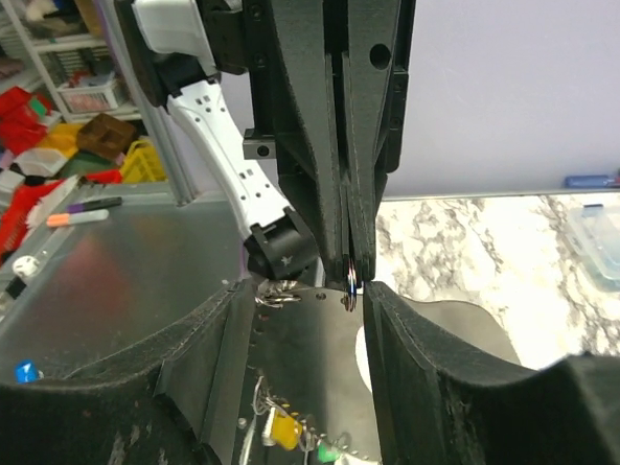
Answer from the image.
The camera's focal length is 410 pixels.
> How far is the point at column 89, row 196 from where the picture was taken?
It's about 89.3 centimeters away.
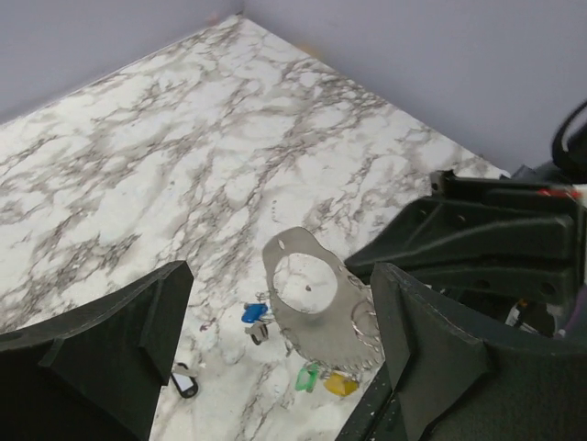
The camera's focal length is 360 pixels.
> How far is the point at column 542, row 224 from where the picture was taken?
It's about 18.8 centimeters away.
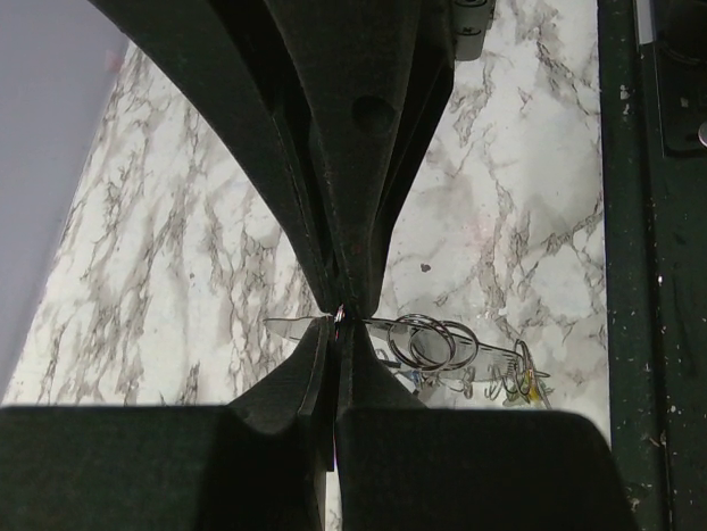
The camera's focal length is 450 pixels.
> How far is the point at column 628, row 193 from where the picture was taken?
It's about 34.2 centimeters away.
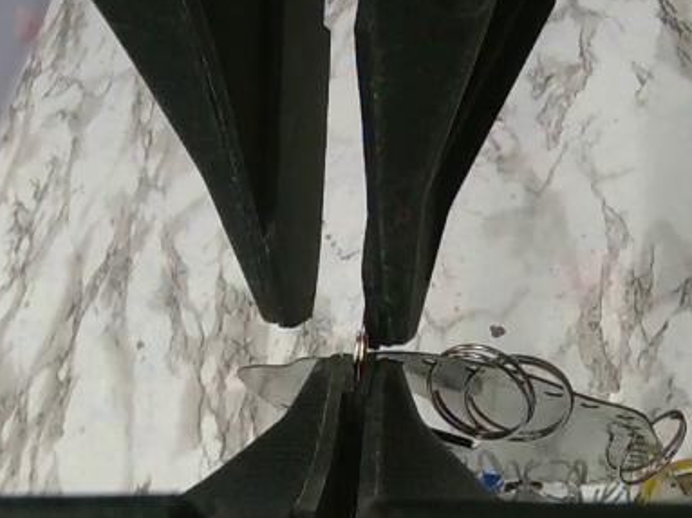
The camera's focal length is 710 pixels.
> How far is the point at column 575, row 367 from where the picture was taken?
It's about 36.8 centimeters away.
